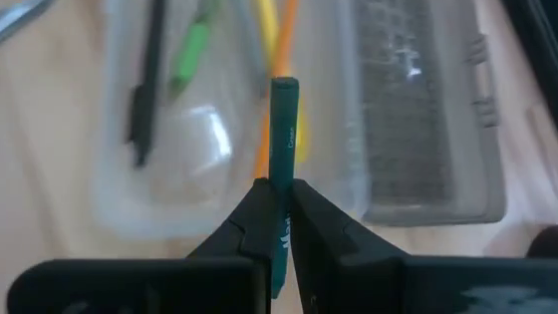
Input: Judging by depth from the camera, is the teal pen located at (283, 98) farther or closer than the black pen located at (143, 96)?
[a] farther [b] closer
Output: b
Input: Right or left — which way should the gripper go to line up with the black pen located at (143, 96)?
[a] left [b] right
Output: a
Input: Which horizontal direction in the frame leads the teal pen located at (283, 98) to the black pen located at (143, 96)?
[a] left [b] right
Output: a
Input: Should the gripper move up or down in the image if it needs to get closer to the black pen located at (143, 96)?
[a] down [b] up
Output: b
